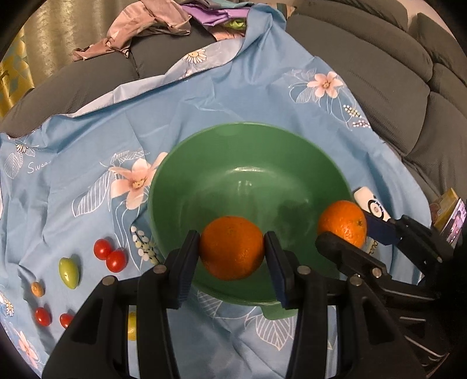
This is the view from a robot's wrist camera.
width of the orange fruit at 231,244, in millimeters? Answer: Maybe 40 mm.
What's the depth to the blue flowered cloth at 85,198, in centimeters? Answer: The camera is 19.7 cm from the blue flowered cloth at 85,198.
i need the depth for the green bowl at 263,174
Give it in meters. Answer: It's 0.257 m away.
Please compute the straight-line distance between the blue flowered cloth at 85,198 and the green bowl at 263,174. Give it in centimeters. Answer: About 27.2 cm, straight-line.
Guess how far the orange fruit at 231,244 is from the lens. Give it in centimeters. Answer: Depth: 10.3 cm.
